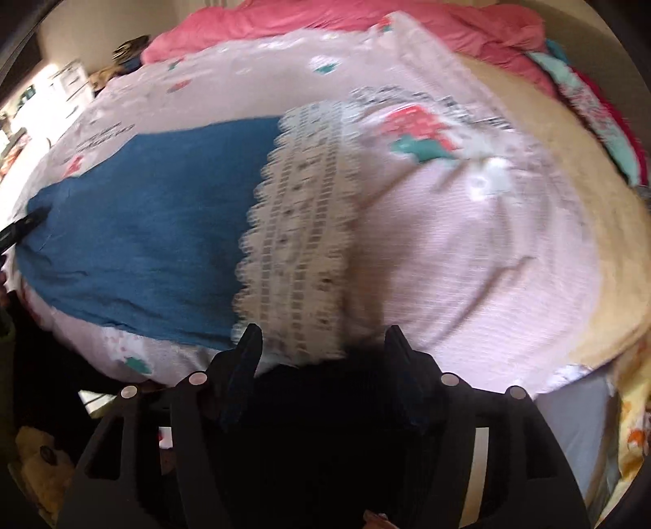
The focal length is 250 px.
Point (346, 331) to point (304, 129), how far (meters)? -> About 0.153 m.
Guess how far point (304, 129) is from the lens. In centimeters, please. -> About 17.6 cm.
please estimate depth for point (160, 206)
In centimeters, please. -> About 16.7 cm.
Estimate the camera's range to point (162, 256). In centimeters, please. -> About 15.0 cm.
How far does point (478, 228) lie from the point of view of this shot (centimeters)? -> About 15.5 cm.
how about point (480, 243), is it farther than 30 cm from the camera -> No.
